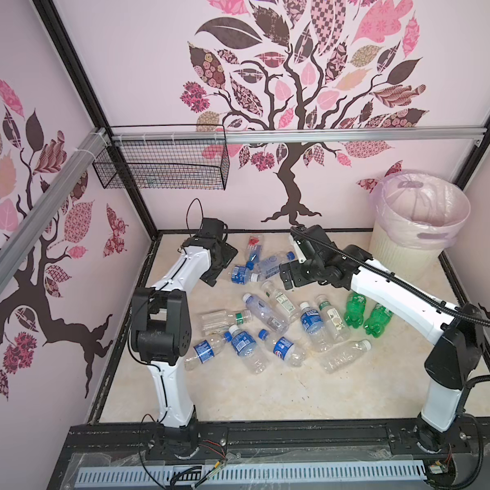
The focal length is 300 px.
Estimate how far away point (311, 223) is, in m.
1.259
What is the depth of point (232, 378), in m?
0.865
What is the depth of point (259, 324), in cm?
96.1
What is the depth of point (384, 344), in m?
0.921
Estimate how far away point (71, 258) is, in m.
0.794
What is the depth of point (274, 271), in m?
1.057
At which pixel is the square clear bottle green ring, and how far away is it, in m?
(215, 321), 0.953 m
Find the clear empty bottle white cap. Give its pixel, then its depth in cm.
(330, 360), 88.1 cm
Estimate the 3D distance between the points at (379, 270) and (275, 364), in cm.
48.0
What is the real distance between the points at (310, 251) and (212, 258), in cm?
24.1
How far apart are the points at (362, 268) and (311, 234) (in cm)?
13.1
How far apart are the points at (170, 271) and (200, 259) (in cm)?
7.5
